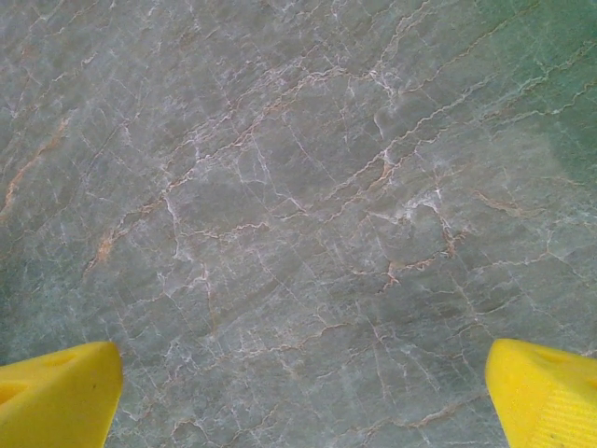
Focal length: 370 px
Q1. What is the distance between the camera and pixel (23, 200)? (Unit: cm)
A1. 28.2

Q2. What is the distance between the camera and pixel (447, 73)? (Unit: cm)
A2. 17.7

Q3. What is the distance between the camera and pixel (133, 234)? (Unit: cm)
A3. 24.0

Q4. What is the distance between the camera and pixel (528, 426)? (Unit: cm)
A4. 7.8

